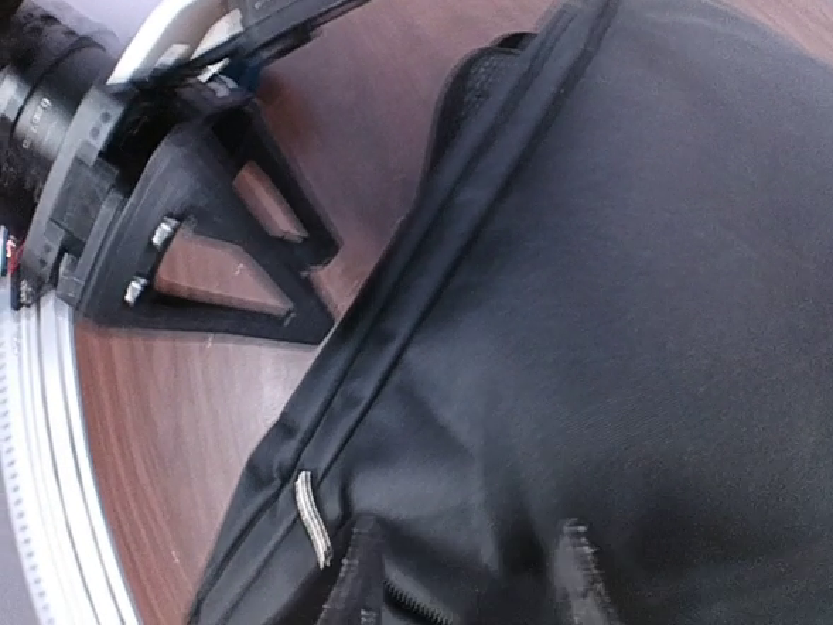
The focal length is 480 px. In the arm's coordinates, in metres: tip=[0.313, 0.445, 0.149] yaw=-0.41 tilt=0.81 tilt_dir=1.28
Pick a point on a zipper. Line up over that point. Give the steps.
Zipper: pixel (398, 597)
Spot straight below the gripper: (488, 517)
Error right in the image ≈ -0.028 m
Error up in the image ≈ -0.026 m
Image right, in the arm's axes = (cos(yaw), sin(yaw)) = (cos(-0.41), sin(-0.41)) = (0.917, -0.399)
Image up, in the arm's axes = (-sin(yaw), cos(yaw)) = (0.399, 0.917)
Move = error right * image right + error up * image up = -0.028 * (0.917, -0.399) + (-0.026) * (0.399, 0.917) = (-0.036, -0.013) m
Target = tip + move = (0.313, 0.445) + (-0.036, -0.013) = (0.277, 0.432) m
Length of the move = sqrt((-0.036)^2 + (-0.013)^2) = 0.038 m
Lined up before moving (within 0.02 m)? 0.038 >= 0.02, so no
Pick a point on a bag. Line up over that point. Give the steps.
Bag: pixel (604, 395)
Spot straight below the gripper: (488, 517)
Error right in the image ≈ 0.037 m
Error up in the image ≈ 0.036 m
Image right, in the arm's axes = (cos(yaw), sin(yaw)) = (cos(-0.41), sin(-0.41)) = (0.917, -0.399)
Image up, in the arm's axes = (-sin(yaw), cos(yaw)) = (0.399, 0.917)
Move = error right * image right + error up * image up = 0.037 * (0.917, -0.399) + 0.036 * (0.399, 0.917) = (0.048, 0.018) m
Target = tip + move = (0.313, 0.445) + (0.048, 0.018) = (0.361, 0.463) m
Length of the move = sqrt(0.048^2 + 0.018^2) = 0.051 m
Lined up before moving (within 0.02 m)? 0.051 >= 0.02, so no
